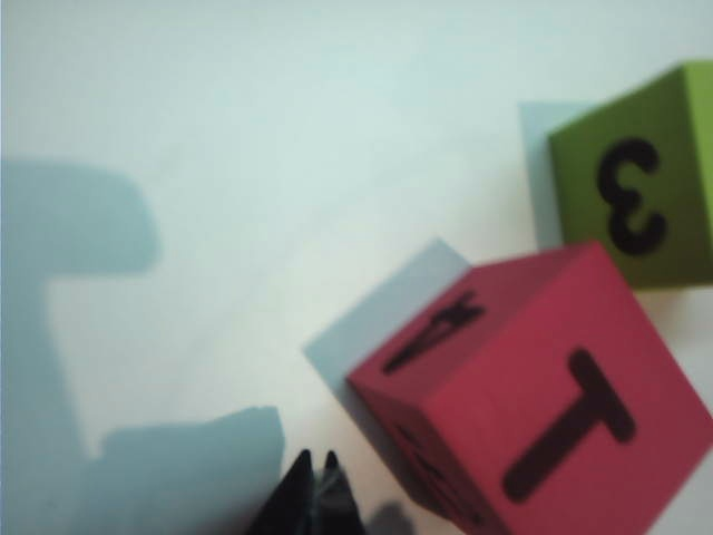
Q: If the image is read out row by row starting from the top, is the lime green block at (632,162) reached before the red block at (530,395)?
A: yes
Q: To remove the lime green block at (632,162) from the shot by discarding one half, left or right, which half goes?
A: right
